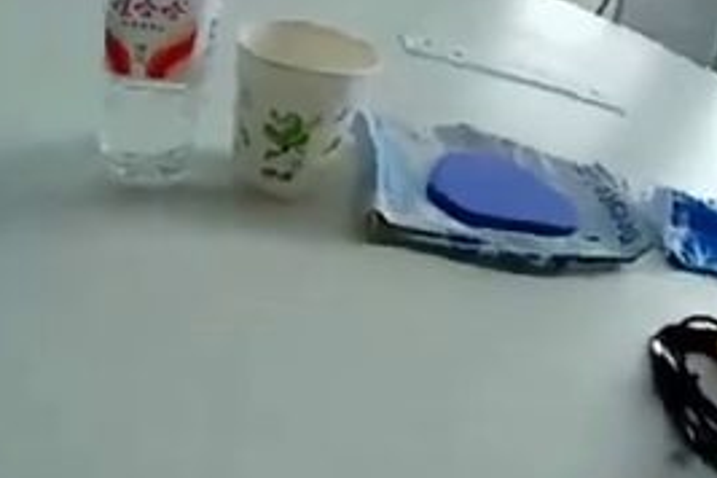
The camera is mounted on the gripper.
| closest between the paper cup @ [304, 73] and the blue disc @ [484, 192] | paper cup |
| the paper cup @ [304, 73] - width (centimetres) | 6 |
